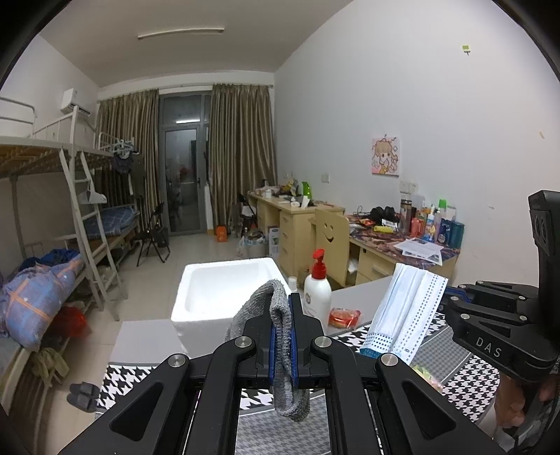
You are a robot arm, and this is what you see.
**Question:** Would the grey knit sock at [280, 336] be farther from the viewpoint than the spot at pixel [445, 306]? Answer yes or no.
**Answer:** no

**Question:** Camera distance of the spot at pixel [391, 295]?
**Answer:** ~0.14 meters

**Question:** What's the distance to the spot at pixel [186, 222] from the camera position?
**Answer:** ~3.69 meters

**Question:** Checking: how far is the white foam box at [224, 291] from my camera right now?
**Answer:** ~0.41 meters

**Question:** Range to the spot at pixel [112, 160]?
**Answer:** ~1.96 meters

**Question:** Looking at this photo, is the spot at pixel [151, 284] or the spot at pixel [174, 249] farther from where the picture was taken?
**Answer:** the spot at pixel [174, 249]

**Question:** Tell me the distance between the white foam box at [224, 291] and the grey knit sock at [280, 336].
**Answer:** ~0.34 meters

